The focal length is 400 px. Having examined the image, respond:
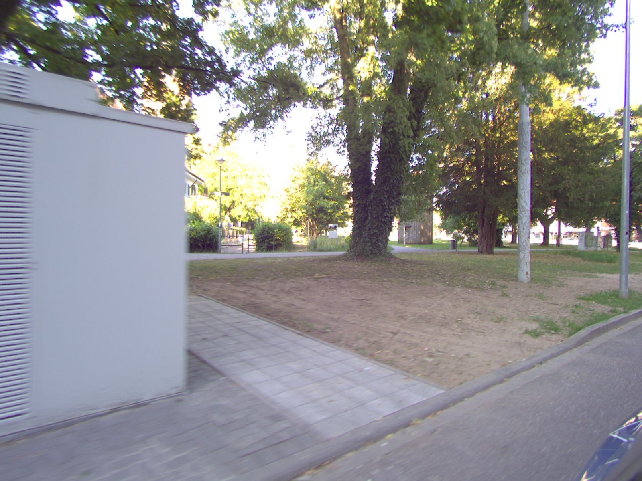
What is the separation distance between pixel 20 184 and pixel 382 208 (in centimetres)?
1144

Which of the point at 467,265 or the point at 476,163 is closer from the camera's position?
the point at 467,265

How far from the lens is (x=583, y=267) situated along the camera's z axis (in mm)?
16690

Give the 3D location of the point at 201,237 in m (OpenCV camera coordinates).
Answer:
(-6.33, -0.13, 20.74)

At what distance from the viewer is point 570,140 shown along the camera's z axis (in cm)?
1987

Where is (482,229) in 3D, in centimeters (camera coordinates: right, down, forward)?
(969, -63, 2450)

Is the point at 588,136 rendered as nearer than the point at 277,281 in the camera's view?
No

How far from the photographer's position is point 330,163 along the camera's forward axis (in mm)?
46574

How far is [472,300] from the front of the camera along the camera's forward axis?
26.7ft

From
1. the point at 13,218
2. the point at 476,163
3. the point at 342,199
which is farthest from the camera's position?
the point at 476,163

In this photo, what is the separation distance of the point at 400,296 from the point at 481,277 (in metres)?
4.00

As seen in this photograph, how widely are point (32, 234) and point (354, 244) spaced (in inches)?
462

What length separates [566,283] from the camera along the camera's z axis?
38.1ft

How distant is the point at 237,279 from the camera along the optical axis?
32.1 ft

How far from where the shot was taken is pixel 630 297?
965 centimetres

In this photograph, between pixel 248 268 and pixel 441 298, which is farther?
pixel 248 268

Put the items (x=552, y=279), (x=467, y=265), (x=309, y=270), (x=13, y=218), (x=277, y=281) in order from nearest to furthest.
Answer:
(x=13, y=218) → (x=277, y=281) → (x=309, y=270) → (x=552, y=279) → (x=467, y=265)

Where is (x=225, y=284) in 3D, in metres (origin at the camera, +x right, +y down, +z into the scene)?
(-2.21, 0.99, 9.13)

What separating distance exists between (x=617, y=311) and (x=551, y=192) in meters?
15.9

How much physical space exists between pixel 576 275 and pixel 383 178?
7339 mm

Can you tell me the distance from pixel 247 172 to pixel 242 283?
2422 inches

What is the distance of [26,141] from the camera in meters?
2.67

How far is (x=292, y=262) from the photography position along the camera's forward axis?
13.2 metres
